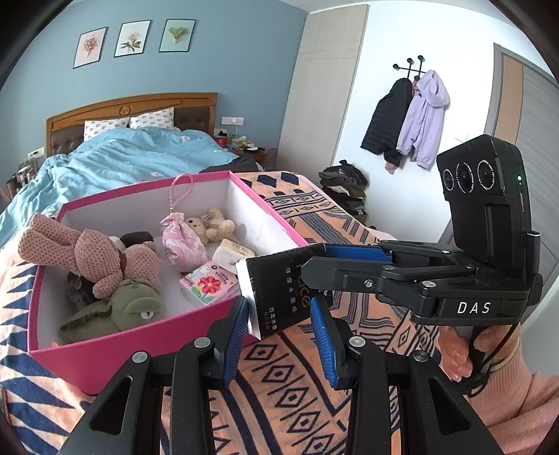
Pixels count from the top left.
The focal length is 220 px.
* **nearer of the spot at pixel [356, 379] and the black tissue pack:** The spot at pixel [356, 379].
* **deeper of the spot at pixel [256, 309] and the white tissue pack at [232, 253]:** The white tissue pack at [232, 253].
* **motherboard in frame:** False.
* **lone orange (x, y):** Not in frame.
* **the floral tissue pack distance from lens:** 25.4 centimeters.
